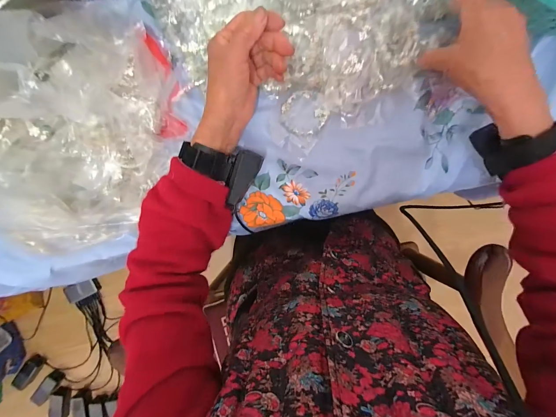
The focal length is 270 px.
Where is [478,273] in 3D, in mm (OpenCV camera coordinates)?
(283, 91, 380)

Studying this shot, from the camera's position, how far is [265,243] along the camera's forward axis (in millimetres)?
548

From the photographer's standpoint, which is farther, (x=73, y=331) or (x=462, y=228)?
(x=73, y=331)

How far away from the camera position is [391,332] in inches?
9.28

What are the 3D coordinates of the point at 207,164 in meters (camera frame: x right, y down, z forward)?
(-0.080, -0.050, 0.303)

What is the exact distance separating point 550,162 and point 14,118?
54.8cm

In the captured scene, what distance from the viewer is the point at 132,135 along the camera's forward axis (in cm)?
32.8

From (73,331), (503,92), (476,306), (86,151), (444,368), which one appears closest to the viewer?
(444,368)

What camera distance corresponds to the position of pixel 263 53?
308 mm

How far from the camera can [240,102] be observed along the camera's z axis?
30.0 cm

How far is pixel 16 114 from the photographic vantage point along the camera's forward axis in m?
0.30

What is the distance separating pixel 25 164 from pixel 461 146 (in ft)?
1.71

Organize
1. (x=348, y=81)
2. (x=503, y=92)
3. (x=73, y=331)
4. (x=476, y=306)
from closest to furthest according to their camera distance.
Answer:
(x=503, y=92) < (x=348, y=81) < (x=476, y=306) < (x=73, y=331)

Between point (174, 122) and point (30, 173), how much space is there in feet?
0.55

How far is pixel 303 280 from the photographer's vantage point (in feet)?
1.19

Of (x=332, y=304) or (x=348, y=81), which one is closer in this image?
(x=332, y=304)

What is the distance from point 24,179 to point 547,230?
1.792ft

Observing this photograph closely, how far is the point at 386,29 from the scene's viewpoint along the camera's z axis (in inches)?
12.38

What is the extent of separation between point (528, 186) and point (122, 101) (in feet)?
1.45

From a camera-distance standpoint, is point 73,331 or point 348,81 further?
point 73,331

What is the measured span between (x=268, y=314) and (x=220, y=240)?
0.12 meters

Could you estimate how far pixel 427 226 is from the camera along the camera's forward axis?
108.4 centimetres

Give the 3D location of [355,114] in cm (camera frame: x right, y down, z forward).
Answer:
(10.1, -12.2, 34.8)
